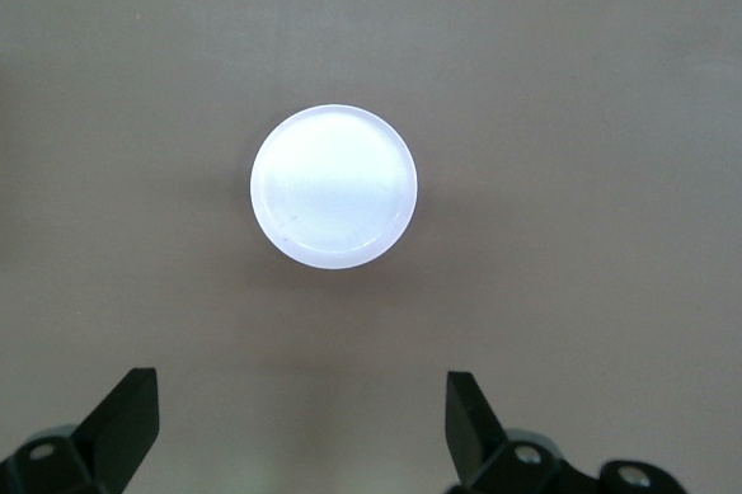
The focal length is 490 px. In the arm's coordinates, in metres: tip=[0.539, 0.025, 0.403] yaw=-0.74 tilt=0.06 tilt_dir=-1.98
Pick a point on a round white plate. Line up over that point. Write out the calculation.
Round white plate: at (333, 177)
Spot straight below the gripper: (317, 194)
Error right in the image ~ 0.019 m
Error up in the image ~ 0.020 m
Image right, in the arm's axes = (cos(yaw), sin(yaw)) = (cos(-0.74), sin(-0.74)) = (0.738, -0.674)
Image up, in the arm's axes = (-sin(yaw), cos(yaw)) = (0.674, 0.738)
Move = error right * image right + error up * image up = 0.019 * (0.738, -0.674) + 0.020 * (0.674, 0.738) = (0.028, 0.002) m
Goal = tip + move = (0.539, 0.025) + (0.028, 0.002) = (0.567, 0.027) m
Distance to move = sqrt(0.028**2 + 0.002**2) = 0.028 m
Already lined up (within 0.02 m)? 0.028 >= 0.02, so no
